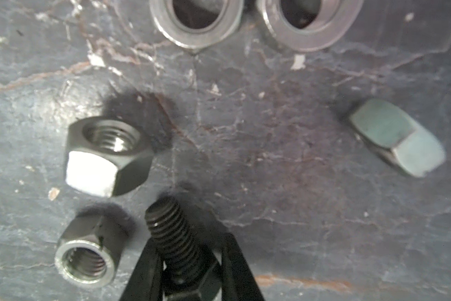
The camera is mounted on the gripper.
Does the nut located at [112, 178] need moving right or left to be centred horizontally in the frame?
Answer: right
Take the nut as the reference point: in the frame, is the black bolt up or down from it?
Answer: down
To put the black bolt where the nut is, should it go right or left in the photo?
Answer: left
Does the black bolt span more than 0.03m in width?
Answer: No
